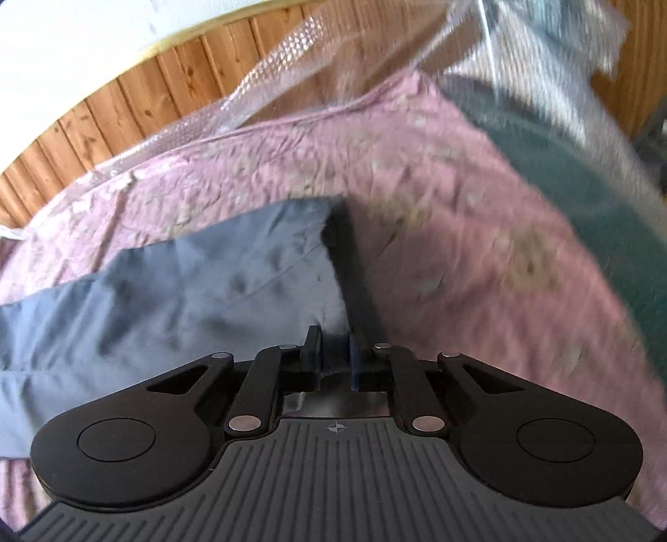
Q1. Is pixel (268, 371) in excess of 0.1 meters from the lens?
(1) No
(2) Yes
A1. (1)

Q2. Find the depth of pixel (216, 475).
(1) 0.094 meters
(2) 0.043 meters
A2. (2)

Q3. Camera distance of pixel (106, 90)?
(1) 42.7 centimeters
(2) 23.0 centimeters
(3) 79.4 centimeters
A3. (1)

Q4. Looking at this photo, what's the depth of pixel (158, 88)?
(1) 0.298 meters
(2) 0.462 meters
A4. (2)

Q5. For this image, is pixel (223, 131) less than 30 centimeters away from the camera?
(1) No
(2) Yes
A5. (1)

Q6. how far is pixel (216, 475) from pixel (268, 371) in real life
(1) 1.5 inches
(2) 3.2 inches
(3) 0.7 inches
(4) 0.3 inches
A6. (1)

